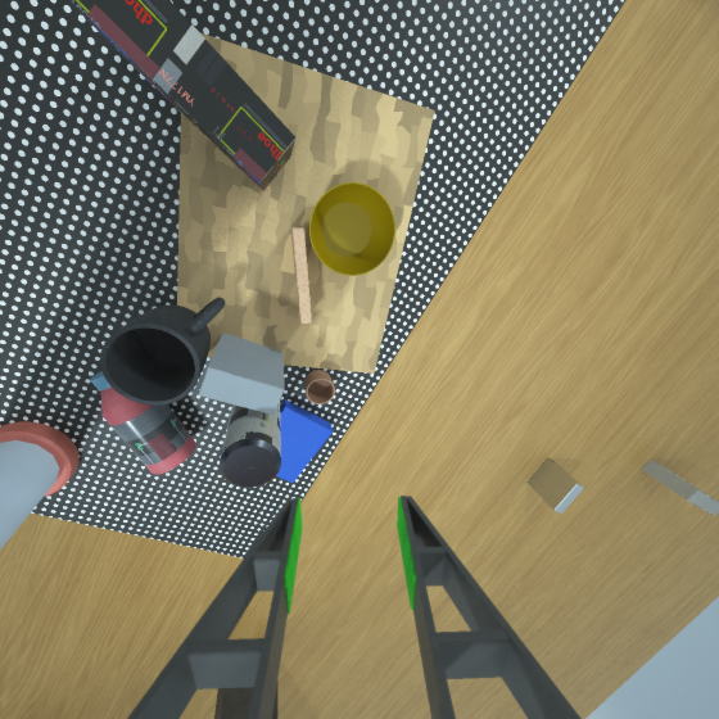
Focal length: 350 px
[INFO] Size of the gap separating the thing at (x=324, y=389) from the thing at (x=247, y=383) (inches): 1.5
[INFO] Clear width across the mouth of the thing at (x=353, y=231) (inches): 3.3
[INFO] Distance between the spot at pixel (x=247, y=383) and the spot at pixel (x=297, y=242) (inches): 5.6
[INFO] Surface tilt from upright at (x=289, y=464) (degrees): 90
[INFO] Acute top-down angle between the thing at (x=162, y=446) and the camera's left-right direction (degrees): 69
